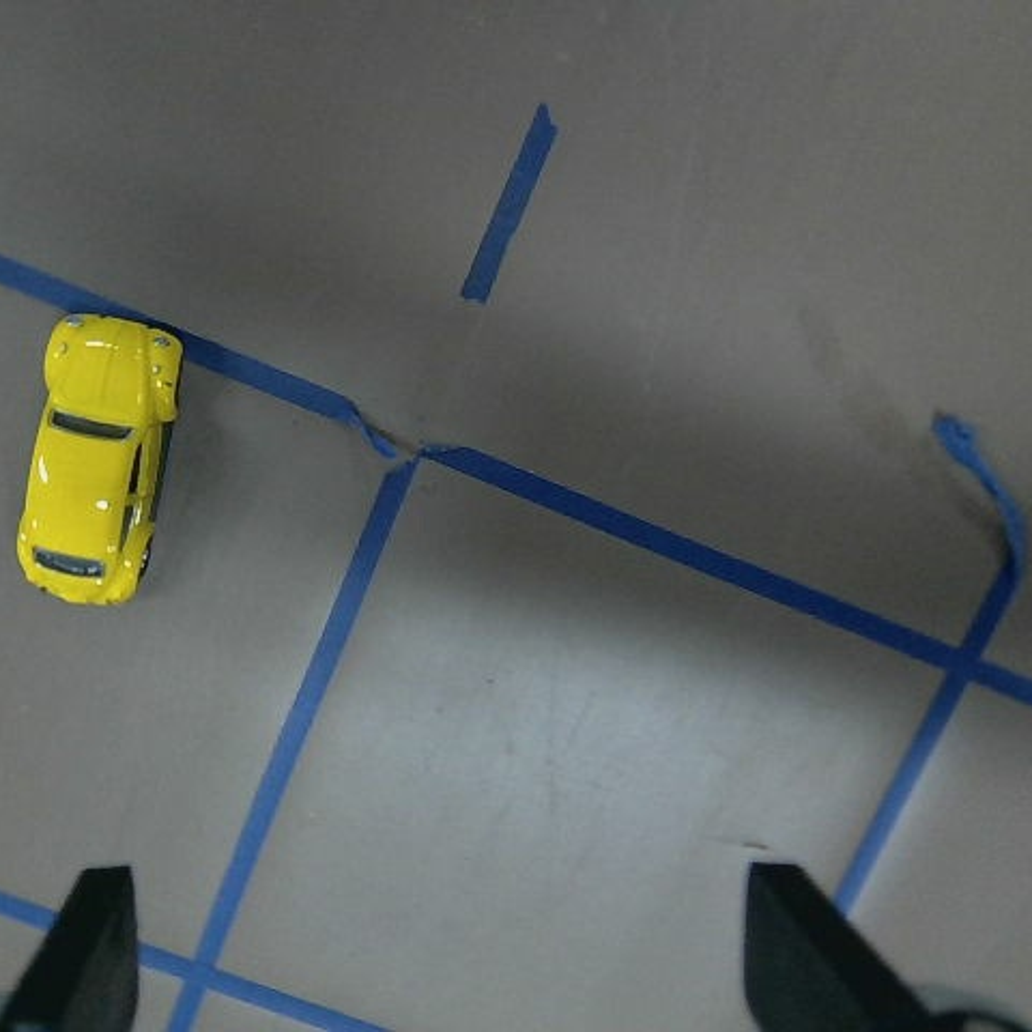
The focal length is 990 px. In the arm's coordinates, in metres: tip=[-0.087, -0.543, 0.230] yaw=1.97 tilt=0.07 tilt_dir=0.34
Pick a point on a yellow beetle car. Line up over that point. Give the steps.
Yellow beetle car: pixel (87, 527)
Going straight down, the gripper lands at: (400, 563)
Gap right in the picture ≈ -0.112 m
Gap up in the picture ≈ 0.022 m
Picture right, in the arm's axes = (cos(yaw), sin(yaw)) = (cos(1.97), sin(1.97)) = (-0.389, 0.921)
Picture up, in the arm's axes = (-sin(yaw), cos(yaw)) = (-0.921, -0.389)
Move = gap right * picture right + gap up * picture up = -0.112 * (-0.389, 0.921) + 0.022 * (-0.921, -0.389) = (0.023, -0.112) m
Target = tip + move = (-0.087, -0.543) + (0.023, -0.112) = (-0.064, -0.655) m
Length of the move = sqrt(0.023^2 + (-0.112)^2) = 0.114 m
Lined up to begin with (within 0.02 m)? 0.114 >= 0.02, so no
